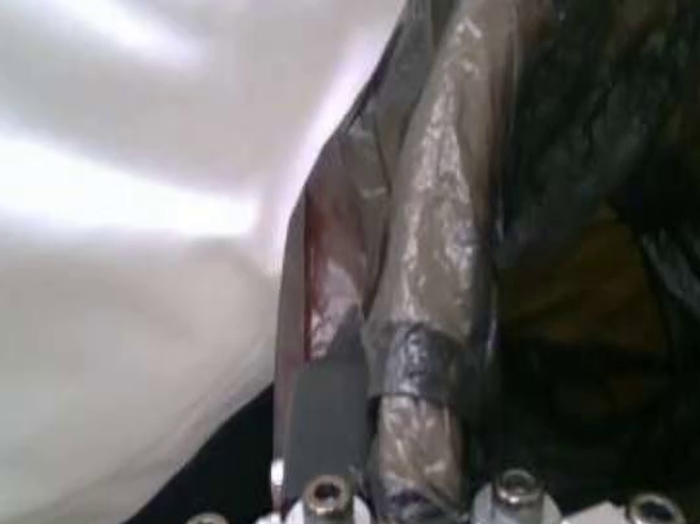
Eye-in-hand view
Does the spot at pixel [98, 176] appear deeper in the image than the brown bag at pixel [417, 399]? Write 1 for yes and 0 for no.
1

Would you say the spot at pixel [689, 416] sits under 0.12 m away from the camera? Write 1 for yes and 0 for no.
0

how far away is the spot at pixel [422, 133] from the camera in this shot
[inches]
Somewhere near 4.7 in.

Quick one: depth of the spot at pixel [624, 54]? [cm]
I'd estimate 16.1 cm.

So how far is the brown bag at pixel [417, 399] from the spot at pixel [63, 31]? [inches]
About 6.5 in, straight-line.

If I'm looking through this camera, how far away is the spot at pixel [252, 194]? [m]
It's about 0.251 m away.

